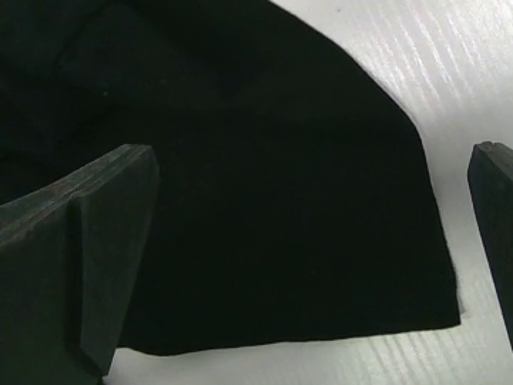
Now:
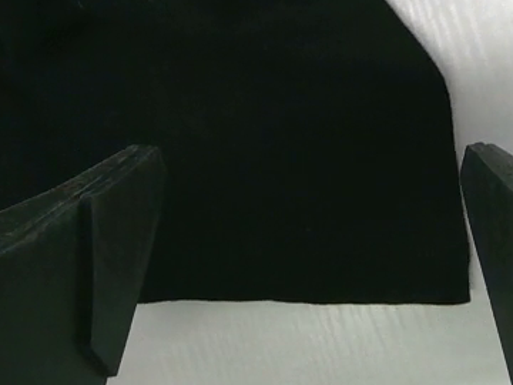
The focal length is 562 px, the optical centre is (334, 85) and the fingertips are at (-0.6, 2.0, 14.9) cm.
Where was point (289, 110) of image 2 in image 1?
[285, 168]
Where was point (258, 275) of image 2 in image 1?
[271, 319]
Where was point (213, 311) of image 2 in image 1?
[236, 358]
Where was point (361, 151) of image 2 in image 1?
[350, 199]
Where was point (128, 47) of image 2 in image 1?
[145, 127]
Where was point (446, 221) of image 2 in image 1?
[432, 256]
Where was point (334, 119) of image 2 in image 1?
[324, 172]
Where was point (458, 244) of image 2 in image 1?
[445, 275]
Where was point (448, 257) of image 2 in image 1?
[437, 287]
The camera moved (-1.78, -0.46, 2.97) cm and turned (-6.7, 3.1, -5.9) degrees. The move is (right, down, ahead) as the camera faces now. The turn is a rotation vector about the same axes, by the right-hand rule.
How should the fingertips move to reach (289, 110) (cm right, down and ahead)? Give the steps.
Match in image 1: (285, 168)
Lens distortion: small
Without the rotation = (285, 168) rotated by (6.7, -3.1, 5.9) degrees = (250, 95)
Disparity in x = 250 − 289 = -39 px
Pixels from centre = 250 − 334 = -84 px
Depth = (focal length × move right − pixels from centre × move ahead) ÷ disparity = (562 × (-1.78) − (-84) × 2.97) ÷ (-39) = (-1000.36 − (-249.48)) ÷ (-39) = -750.88 ÷ (-39) = 19.3 cm
Right of the camera = (x − centre x) × depth ÷ focal length = (289 − 334) × 19.3 ÷ 562 = -1.5 cm
Down from the camera = (y − centre y) × depth ÷ focal length = (110 − 85) × 19.3 ÷ 562 = 0.9 cm
From the fingertips = (right, down, depth) − fingertips = (-1.5, 0.9, 19.3) − (-0.6, 2.0, 14.9) = (-0.9, -1.1, 4.4) cm
Between the fingers? no
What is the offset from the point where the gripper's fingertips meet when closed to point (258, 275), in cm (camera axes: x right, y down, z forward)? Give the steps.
Match in image 1: (271, 319)
Lens distortion: small
Without the rotation = (271, 319) rotated by (6.7, -3.1, 5.9) degrees = (223, 238)
Disparity in y = 238 − 275 = -37 px
Pixels from centre = 238 − 85 = 153 px
Depth = (focal length × move down − pixels from centre × move ahead) ÷ disparity = (562 × (-0.46) − 153 × 2.97) ÷ (-37) = (-258.52 − 454.41) ÷ (-37) = -712.93 ÷ (-37) = 19.3 cm
Right of the camera = (x − centre x) × depth ÷ focal length = (258 − 334) × 19.3 ÷ 562 = -2.6 cm
Down from the camera = (y − centre y) × depth ÷ focal length = (275 − 85) × 19.3 ÷ 562 = 6.5 cm
From the fingertips = (right, down, depth) − fingertips = (-2.6, 6.5, 19.3) − (-0.6, 2.0, 14.9) = (-2.0, 4.5, 4.4) cm
Between the fingers? no
